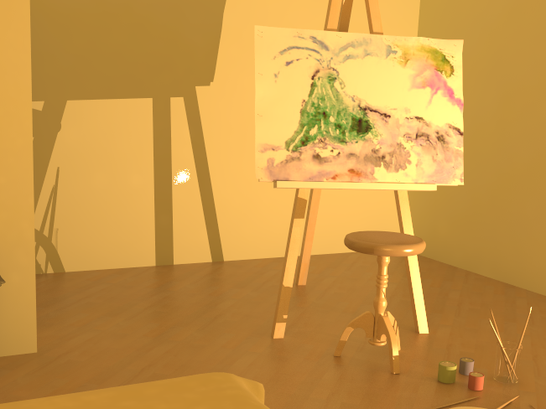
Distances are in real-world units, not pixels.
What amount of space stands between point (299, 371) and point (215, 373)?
4.13 feet

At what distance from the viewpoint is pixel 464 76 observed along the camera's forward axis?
5.13 m

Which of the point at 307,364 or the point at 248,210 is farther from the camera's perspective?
the point at 248,210

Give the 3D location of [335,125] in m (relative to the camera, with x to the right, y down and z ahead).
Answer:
(0.30, -0.37, 3.54)

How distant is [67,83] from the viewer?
445 cm

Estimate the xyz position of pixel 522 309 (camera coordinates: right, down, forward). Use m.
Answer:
(1.42, 0.60, 4.17)

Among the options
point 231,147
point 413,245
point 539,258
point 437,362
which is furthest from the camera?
point 231,147

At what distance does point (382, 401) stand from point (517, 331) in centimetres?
128

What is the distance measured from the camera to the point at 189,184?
193 inches

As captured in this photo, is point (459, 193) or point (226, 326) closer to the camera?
point (226, 326)

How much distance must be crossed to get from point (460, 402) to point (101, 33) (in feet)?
9.87

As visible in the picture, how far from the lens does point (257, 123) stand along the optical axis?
136 inches

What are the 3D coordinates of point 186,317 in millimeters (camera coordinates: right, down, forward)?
(-439, 574, 3769)

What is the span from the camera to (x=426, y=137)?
3639 millimetres

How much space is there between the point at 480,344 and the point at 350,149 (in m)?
1.13

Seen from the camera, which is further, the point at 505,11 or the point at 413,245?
the point at 505,11

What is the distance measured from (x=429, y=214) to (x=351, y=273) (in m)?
0.96

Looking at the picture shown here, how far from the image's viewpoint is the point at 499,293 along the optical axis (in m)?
4.52

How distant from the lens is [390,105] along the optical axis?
361 centimetres

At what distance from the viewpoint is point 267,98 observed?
3478mm

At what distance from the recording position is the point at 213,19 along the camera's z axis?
189 inches

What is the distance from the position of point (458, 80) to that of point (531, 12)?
1.25 metres

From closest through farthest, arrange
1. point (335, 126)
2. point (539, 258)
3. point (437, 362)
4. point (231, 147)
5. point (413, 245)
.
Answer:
point (413, 245) < point (437, 362) < point (335, 126) < point (539, 258) < point (231, 147)
